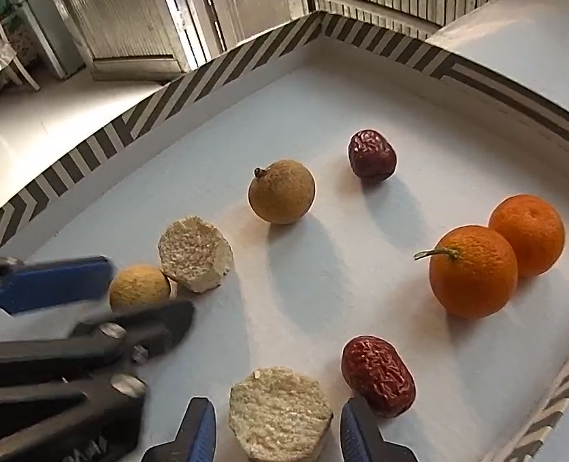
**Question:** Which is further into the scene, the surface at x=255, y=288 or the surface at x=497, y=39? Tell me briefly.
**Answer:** It would be the surface at x=497, y=39.

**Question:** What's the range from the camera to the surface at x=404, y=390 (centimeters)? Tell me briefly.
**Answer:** Maybe 11.7 cm.

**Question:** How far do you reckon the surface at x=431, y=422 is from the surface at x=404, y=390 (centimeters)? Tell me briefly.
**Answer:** Roughly 1.9 cm in a straight line.

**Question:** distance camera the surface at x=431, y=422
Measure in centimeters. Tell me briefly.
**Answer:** Depth: 12.1 cm.

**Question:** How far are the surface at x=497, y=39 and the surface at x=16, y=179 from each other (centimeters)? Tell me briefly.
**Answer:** ~201.4 cm

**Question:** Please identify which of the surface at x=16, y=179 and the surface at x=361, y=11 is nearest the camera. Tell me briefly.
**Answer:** The surface at x=361, y=11, by the look of it.

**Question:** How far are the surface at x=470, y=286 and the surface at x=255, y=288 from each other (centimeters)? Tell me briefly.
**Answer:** That's roughly 8.2 cm.

